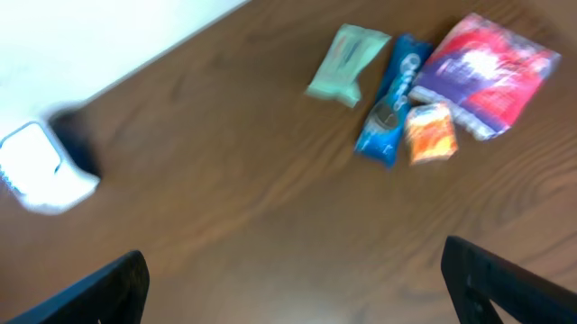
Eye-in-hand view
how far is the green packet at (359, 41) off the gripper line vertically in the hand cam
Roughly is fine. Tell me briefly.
5 cm up.
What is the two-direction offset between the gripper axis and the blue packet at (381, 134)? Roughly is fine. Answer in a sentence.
It's 13 cm to the right and 7 cm down in the gripper's frame.
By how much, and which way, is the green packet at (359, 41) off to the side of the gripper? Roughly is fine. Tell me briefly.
Should be 11 cm to the right.
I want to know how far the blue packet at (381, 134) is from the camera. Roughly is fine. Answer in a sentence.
The depth is 41 cm.
